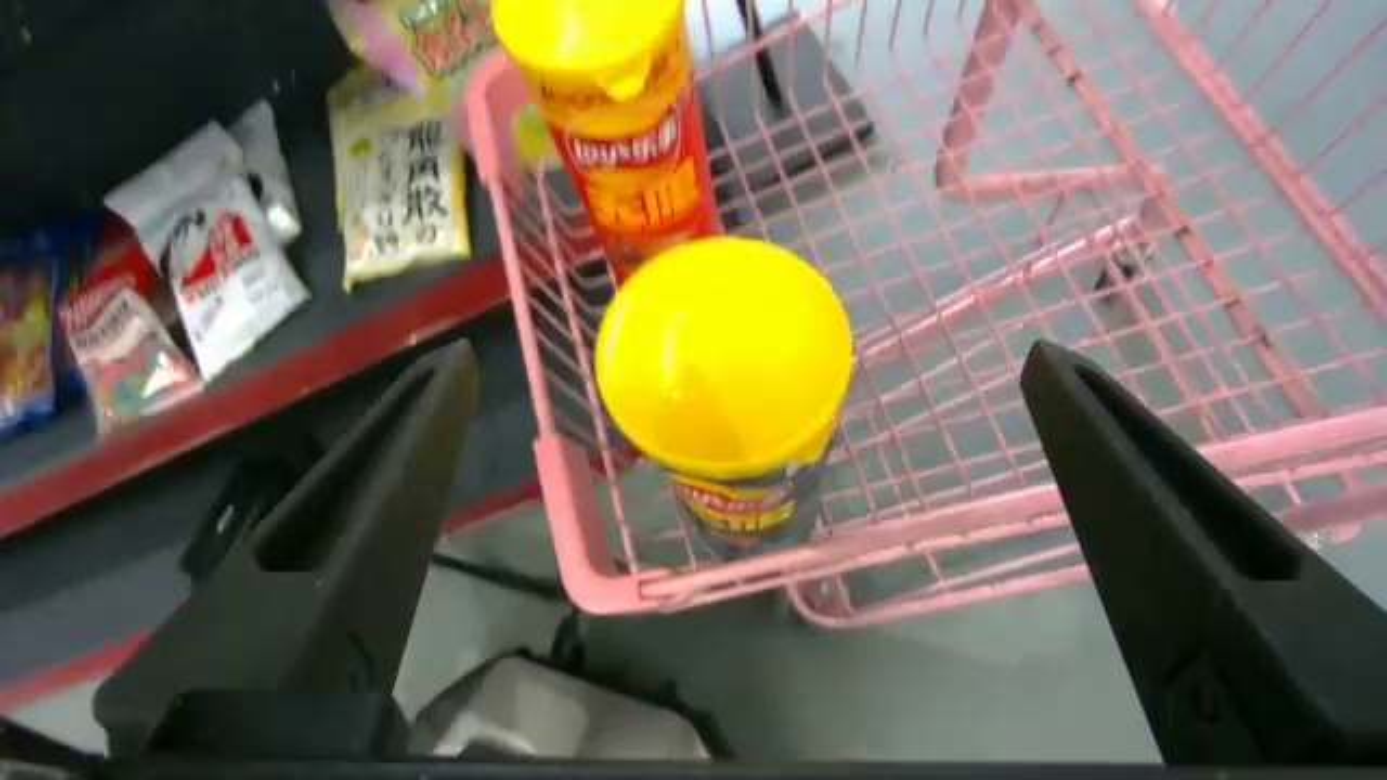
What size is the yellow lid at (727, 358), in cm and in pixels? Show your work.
Actual span ~ 6.7 cm
Edge pixels: (602, 327), (846, 388)
Apparent span = sqrt((846 - 602)**2 + (388 - 327)**2) = 252 px
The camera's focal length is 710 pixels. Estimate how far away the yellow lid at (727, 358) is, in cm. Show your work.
Depth = focal length * actual span / apparent span = 710 * 6.7 / 252 = 18.9 cm
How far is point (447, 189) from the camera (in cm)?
64.6
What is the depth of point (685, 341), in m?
0.181
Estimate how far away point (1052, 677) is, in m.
0.862
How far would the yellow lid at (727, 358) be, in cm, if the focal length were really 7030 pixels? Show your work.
Depth = focal length * actual span / apparent span = 7030 * 6.7 / 252 = 186.9 cm
